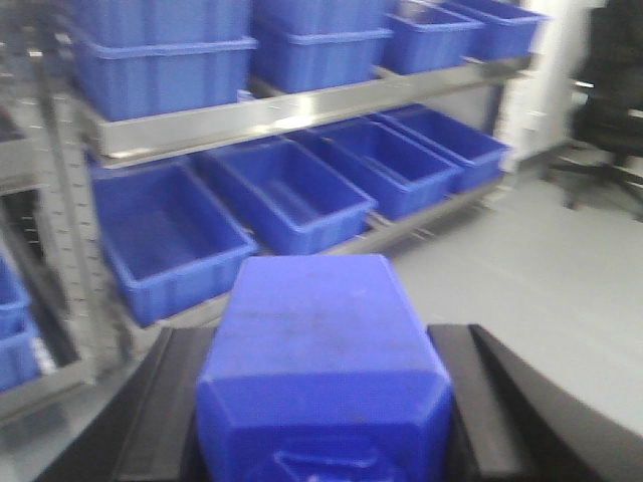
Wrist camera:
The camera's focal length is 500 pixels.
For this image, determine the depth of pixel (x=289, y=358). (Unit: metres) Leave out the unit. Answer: 0.09
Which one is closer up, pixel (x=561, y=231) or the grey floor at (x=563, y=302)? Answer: grey floor at (x=563, y=302)
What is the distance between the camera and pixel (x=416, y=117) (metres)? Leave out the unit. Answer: 2.48
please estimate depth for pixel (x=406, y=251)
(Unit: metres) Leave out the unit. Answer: 2.23
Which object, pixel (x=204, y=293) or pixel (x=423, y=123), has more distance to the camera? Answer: pixel (x=423, y=123)
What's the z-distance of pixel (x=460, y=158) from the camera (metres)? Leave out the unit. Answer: 2.12
